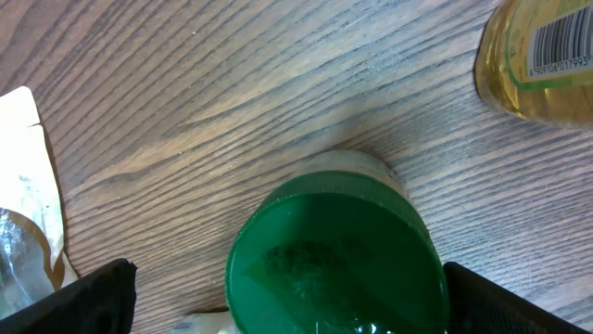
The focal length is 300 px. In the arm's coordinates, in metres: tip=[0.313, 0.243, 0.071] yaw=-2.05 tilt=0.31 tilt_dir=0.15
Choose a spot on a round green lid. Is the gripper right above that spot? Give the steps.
Round green lid: pixel (338, 250)
Going straight down, the gripper lands at: (293, 275)
Offset right in the image ≈ 0.015 m
Offset up in the image ≈ 0.013 m
Image right, in the arm's axes = (cos(yaw), sin(yaw)) = (cos(-2.05), sin(-2.05)) = (-0.461, -0.887)
Image up, in the arm's axes = (-sin(yaw), cos(yaw)) = (0.887, -0.461)
Move = offset right × image right + offset up × image up = 0.015 × (-0.461, -0.887) + 0.013 × (0.887, -0.461) = (0.005, -0.019) m
Target = tip + move = (0.313, 0.243) + (0.005, -0.019) = (0.318, 0.224) m
Length of the move = √(0.005² + (-0.019)²) = 0.01965 m
Lined up (within 0.02 m)? 0.01965 < 0.02, so yes
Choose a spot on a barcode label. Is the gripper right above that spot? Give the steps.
Barcode label: pixel (543, 56)
Going straight down, the gripper lands at: (293, 275)
Offset right in the image ≈ 0.076 m
Offset up in the image ≈ 0.069 m
Image right, in the arm's axes = (cos(yaw), sin(yaw)) = (cos(-2.05), sin(-2.05)) = (-0.461, -0.887)
Image up, in the arm's axes = (-sin(yaw), cos(yaw)) = (0.887, -0.461)
Move = offset right × image right + offset up × image up = 0.076 × (-0.461, -0.887) + 0.069 × (0.887, -0.461) = (0.026, -0.099) m
Target = tip + move = (0.313, 0.243) + (0.026, -0.099) = (0.339, 0.144) m
Length of the move = √(0.026² + (-0.099)²) = 0.102 m
Lined up (within 0.02 m)? 0.102 ≥ 0.02, so no
